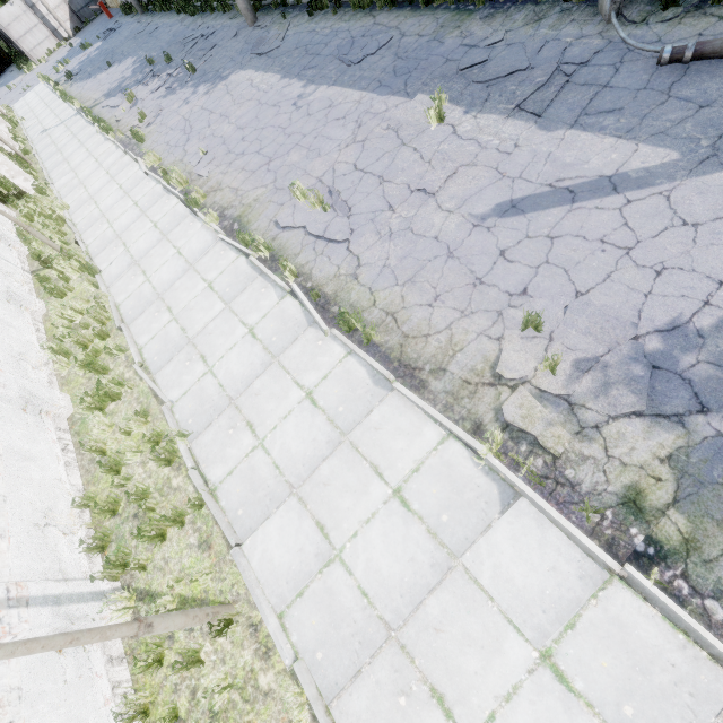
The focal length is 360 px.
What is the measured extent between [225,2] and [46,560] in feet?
79.2

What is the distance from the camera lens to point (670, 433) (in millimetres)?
3693

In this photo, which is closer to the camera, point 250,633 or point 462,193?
point 250,633

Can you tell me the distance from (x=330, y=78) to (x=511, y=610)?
1264 centimetres

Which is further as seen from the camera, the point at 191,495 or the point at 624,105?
the point at 624,105

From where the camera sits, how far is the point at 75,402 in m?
6.88

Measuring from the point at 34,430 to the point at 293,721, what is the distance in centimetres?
642

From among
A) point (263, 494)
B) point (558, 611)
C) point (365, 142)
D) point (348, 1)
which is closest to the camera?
point (558, 611)

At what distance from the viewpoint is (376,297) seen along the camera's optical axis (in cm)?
594

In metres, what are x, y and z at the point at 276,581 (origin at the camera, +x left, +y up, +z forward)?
(1.04, -2.67, 4.39)

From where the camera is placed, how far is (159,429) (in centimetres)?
636

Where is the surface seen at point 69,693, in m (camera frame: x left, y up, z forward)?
(3.20, -3.63, 3.96)

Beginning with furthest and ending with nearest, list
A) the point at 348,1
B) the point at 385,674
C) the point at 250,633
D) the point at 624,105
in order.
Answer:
the point at 348,1
the point at 624,105
the point at 250,633
the point at 385,674

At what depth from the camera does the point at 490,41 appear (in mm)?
8070

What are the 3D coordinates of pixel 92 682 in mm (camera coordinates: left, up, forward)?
(3127, -3730, 4195)

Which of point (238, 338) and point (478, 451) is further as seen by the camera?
point (238, 338)

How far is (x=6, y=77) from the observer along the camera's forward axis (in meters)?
38.9

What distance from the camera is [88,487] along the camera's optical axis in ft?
20.8

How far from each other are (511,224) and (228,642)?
6871mm

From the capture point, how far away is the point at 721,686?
2840 mm

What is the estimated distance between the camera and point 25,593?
4.19 meters

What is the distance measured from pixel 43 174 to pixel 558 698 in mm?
23851

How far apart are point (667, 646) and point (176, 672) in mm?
4941
